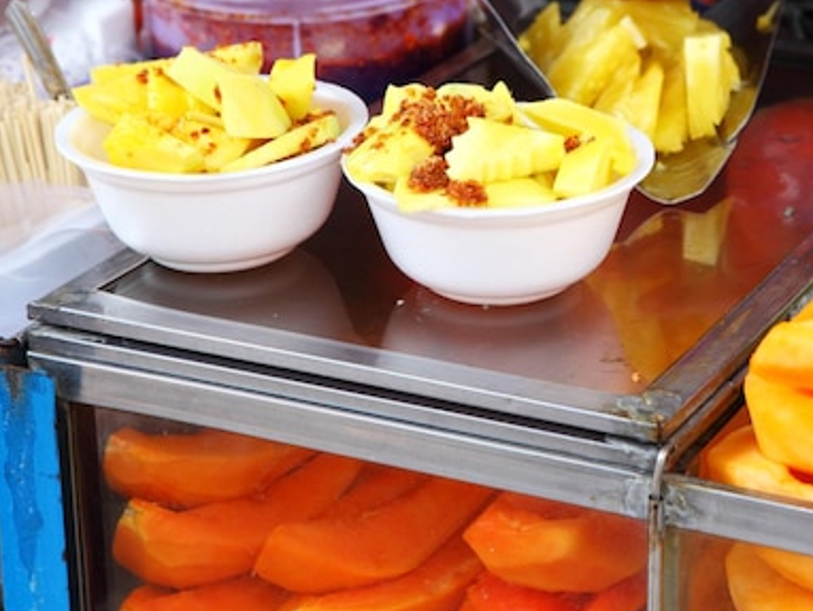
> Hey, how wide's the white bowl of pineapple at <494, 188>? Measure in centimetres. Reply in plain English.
The white bowl of pineapple at <494, 188> measures 13 cm across.
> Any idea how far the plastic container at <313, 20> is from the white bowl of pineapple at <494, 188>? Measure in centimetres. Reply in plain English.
The distance separating the plastic container at <313, 20> and the white bowl of pineapple at <494, 188> is roughly 37 cm.
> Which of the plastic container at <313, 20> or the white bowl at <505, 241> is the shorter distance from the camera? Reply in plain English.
Between the plastic container at <313, 20> and the white bowl at <505, 241>, the one closer to the camera is the white bowl.
